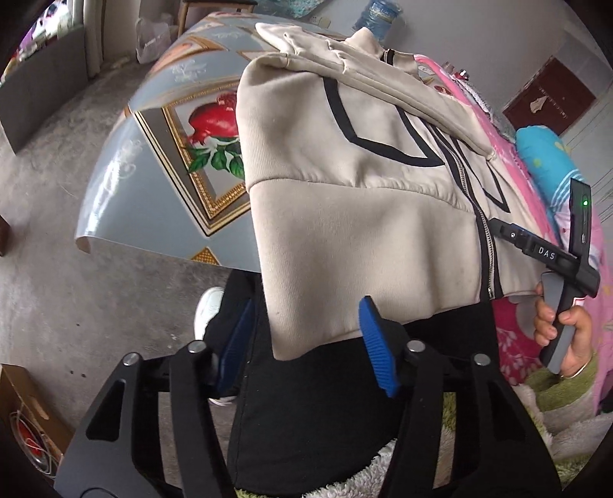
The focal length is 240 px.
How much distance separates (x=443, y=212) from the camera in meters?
0.167

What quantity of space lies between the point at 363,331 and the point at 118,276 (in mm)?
619

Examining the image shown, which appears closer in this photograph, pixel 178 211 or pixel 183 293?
pixel 178 211

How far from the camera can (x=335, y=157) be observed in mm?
147

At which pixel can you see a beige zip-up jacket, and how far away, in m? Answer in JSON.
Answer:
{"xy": [344, 215], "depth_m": 0.132}

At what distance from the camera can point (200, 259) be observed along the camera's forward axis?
0.361 ft

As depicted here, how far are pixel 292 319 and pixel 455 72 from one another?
1.476 meters

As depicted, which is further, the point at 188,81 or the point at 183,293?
the point at 183,293

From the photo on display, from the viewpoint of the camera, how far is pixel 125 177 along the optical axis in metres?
0.105

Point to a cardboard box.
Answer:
(27, 413)

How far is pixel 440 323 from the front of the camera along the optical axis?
177 mm

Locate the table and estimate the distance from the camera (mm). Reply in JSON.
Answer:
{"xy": [153, 183], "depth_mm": 110}

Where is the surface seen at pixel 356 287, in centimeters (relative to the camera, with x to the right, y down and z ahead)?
(2.6, 2.4, 12.5)

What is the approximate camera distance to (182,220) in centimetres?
11.1

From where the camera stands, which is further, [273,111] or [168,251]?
[273,111]

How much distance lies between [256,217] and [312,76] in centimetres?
19.8

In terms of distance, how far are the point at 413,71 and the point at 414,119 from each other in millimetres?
287

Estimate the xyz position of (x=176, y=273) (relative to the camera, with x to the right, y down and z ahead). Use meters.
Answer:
(-0.333, 0.075, 0.527)

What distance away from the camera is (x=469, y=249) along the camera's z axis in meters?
0.176

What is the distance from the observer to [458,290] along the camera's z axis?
6.47 inches
